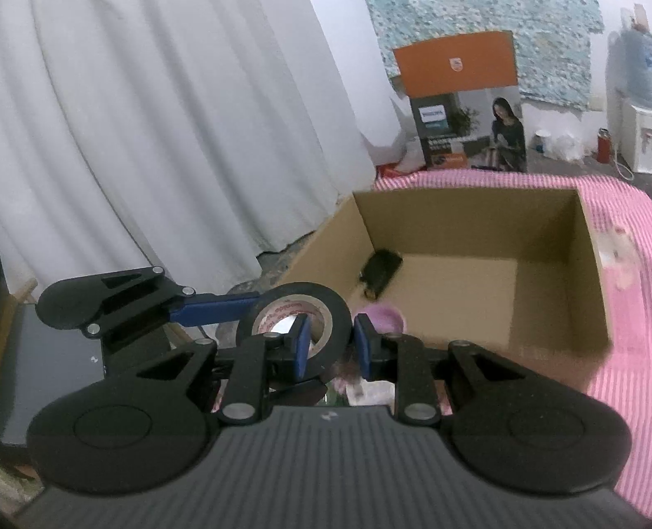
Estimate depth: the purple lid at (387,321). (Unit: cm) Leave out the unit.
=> 35.6
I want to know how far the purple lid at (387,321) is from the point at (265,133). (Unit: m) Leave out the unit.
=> 1.187
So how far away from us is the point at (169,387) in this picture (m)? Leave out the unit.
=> 0.062
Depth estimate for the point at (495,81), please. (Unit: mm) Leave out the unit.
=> 816
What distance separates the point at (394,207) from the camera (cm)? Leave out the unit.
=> 39.6
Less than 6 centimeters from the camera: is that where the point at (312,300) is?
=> No
